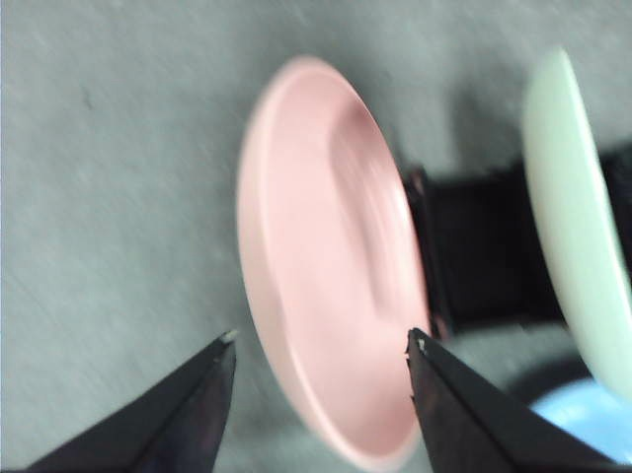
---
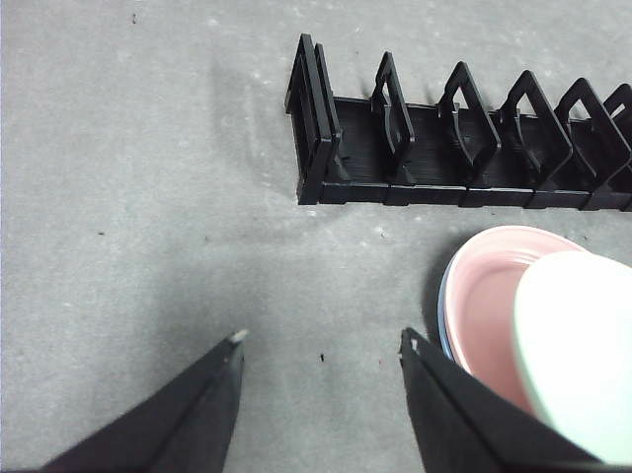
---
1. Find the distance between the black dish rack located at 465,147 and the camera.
43.4 centimetres
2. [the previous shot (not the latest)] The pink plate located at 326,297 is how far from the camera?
24.8 centimetres
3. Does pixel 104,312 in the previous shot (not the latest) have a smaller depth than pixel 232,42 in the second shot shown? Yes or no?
yes
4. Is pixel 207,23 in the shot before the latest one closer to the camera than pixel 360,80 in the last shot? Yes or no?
yes
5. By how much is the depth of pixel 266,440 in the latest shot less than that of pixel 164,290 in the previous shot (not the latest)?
4.5 centimetres
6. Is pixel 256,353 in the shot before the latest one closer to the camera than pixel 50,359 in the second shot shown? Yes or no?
no
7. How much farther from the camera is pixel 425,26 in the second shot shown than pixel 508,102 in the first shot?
20.5 centimetres
